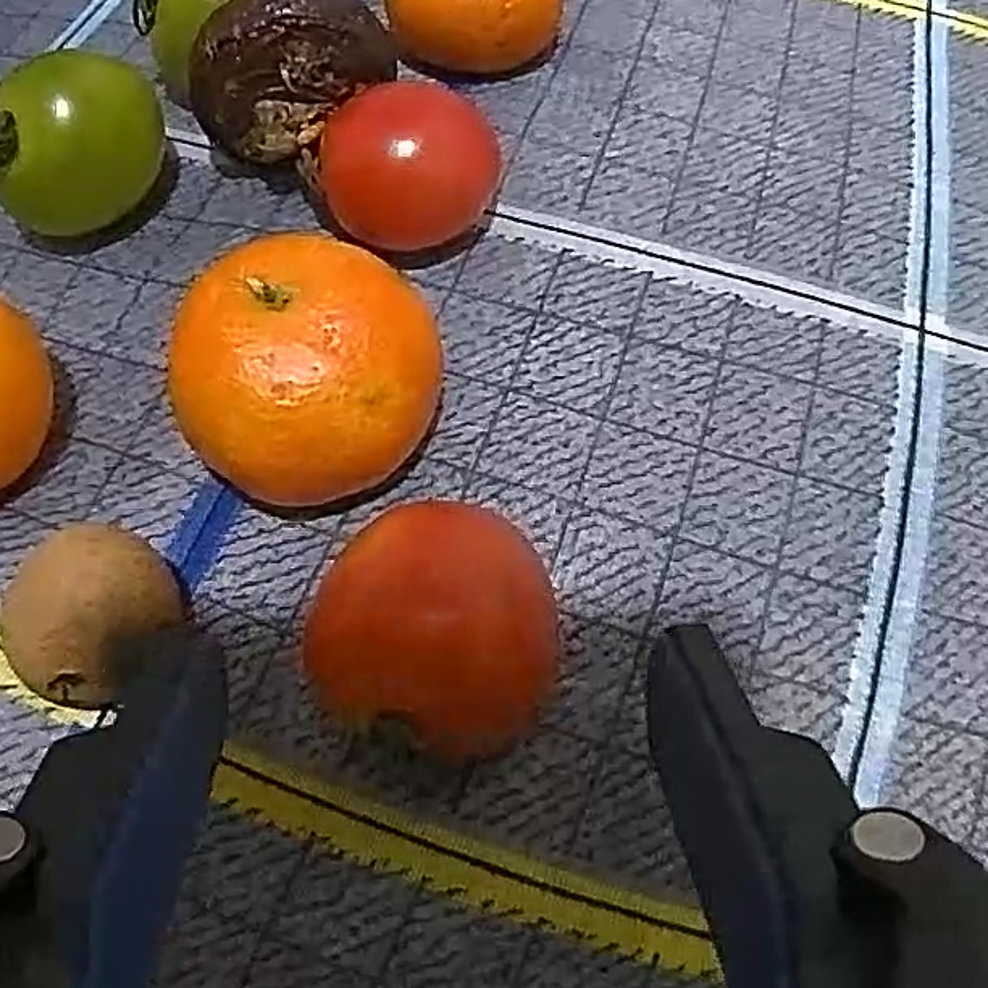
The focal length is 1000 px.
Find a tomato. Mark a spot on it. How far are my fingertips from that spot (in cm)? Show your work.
Where the fingertips would meet: at (439, 662), depth: about 12.9 cm
Tomato: at (409, 163), depth: about 16.2 cm
Ahead = object depth - fingertip depth = 16.2 - 12.9 = 3.3 cm
Right of the fingertips: about -0.5 cm
Down from the fingertips: about -7.4 cm
Total distance = sqrt(ahead^2 + right^2 + down^2) = sqrt(3.3^2 + (-0.5)^2 + (-7.4)^2) = 8.1 cm
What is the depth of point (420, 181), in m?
0.163
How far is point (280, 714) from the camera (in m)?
0.133
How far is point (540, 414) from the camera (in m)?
0.159
